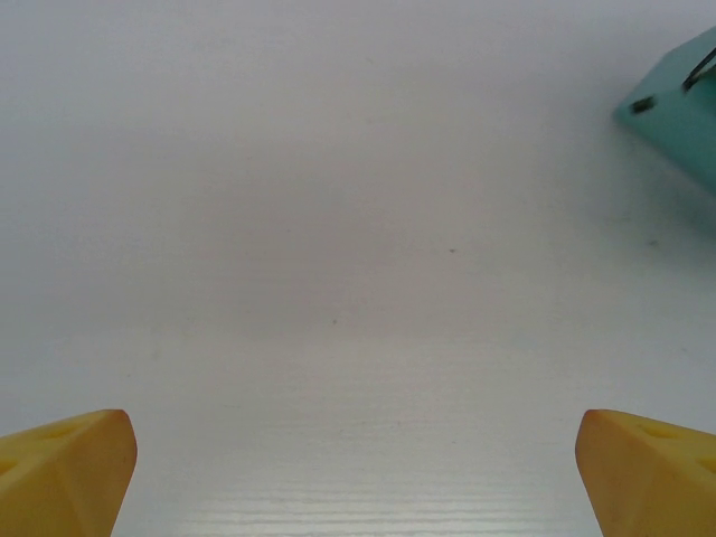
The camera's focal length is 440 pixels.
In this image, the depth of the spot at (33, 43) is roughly 21.6 cm.
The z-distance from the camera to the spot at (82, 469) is 7.7 cm.
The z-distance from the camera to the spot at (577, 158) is 25.9 cm.
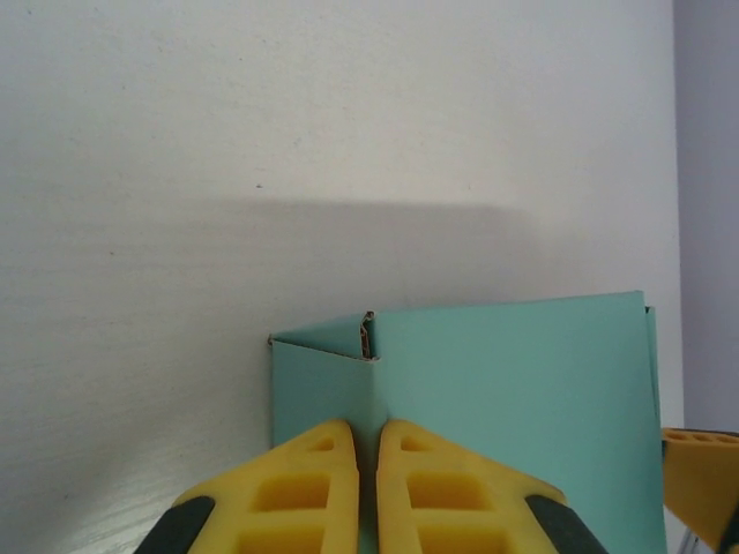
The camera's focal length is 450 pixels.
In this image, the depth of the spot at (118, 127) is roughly 9.2 cm.
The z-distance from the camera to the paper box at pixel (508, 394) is 10.9 cm.
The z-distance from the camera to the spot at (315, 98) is 13.0 cm.
